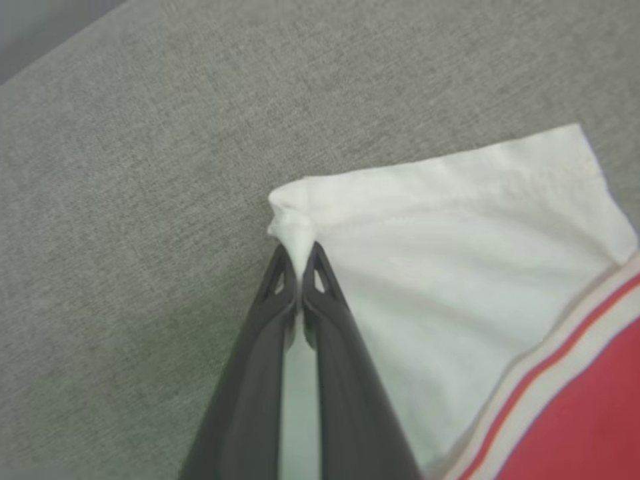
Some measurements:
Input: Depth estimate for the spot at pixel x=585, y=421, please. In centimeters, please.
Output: 11.7 cm
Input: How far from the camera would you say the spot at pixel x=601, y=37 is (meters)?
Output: 0.121 m
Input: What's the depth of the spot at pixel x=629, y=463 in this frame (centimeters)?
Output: 11.6 cm
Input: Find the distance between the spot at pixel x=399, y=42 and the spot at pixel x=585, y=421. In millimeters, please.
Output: 146 mm
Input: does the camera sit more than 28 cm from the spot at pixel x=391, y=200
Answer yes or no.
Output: no
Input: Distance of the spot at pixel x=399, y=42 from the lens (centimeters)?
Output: 11.7 cm
